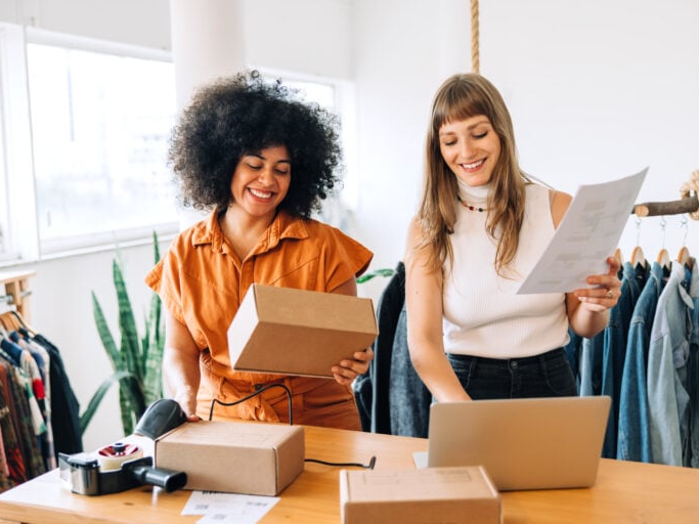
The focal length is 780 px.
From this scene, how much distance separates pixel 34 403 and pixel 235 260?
111 centimetres

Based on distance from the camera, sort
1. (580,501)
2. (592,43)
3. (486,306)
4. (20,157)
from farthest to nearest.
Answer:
(592,43)
(20,157)
(486,306)
(580,501)

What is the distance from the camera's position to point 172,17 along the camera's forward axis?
280 cm

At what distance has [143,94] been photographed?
4.16 m

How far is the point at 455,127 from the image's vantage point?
1804mm

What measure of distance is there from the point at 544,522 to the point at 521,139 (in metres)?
3.53

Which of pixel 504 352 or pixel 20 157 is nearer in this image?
pixel 504 352

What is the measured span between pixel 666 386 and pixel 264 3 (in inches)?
136

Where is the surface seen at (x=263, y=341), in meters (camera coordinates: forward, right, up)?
(1.51, -0.17, -0.15)

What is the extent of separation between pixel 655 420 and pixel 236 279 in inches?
49.5

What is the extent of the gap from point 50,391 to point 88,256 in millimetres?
1055

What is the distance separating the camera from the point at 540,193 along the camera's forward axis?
74.4 inches

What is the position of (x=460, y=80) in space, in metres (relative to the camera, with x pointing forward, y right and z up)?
(1.82, 0.26, 0.43)

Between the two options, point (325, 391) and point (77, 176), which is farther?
point (77, 176)

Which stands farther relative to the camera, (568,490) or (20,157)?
(20,157)

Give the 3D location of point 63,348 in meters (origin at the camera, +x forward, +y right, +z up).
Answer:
(3.53, -1.29, -0.39)

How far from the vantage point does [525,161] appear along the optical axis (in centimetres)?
456

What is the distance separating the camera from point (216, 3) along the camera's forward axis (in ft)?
8.98

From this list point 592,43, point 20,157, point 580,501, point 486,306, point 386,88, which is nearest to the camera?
point 580,501

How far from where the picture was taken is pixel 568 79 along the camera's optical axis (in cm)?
435

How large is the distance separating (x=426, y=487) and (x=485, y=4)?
3961 millimetres

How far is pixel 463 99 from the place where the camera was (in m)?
1.80

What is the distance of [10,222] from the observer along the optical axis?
132 inches
